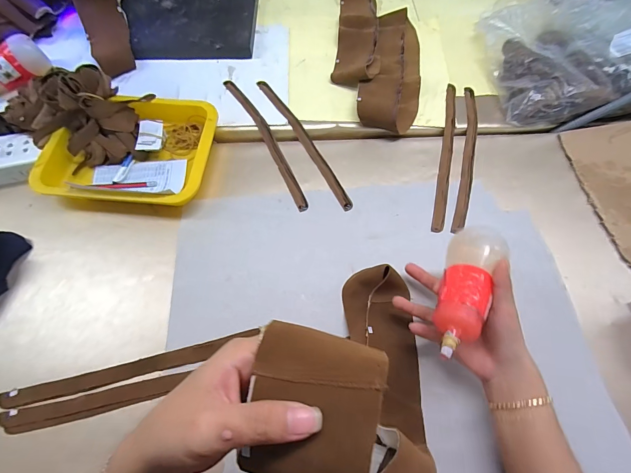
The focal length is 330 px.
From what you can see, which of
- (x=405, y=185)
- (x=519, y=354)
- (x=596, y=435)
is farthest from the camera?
(x=405, y=185)

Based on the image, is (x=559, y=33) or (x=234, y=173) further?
(x=559, y=33)

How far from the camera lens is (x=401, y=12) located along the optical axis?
707mm

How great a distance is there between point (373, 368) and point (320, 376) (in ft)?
0.096

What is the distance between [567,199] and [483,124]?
19.0 centimetres

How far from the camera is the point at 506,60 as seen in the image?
612 millimetres

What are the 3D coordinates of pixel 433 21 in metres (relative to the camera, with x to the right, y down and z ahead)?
(0.256, -0.470, 0.714)

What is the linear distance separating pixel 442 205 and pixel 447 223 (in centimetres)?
3.2

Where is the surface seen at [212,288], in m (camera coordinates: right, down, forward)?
(-0.141, 0.072, 0.451)

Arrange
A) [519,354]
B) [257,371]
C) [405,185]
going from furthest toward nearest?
[405,185] > [519,354] > [257,371]

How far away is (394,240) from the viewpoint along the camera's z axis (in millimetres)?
483

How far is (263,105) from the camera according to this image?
59.2 cm

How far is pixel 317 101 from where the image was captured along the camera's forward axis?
1.993ft

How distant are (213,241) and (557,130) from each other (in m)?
0.619

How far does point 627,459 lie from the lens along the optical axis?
1.172 ft

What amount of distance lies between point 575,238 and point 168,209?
613 millimetres

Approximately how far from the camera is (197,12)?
2.261ft

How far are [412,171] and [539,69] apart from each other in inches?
11.64

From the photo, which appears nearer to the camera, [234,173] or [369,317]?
[369,317]

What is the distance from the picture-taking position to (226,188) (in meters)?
0.531

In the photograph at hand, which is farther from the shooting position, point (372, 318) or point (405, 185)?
point (405, 185)

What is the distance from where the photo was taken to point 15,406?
1.260 ft

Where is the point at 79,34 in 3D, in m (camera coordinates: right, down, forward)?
(-0.500, -0.428, 0.694)
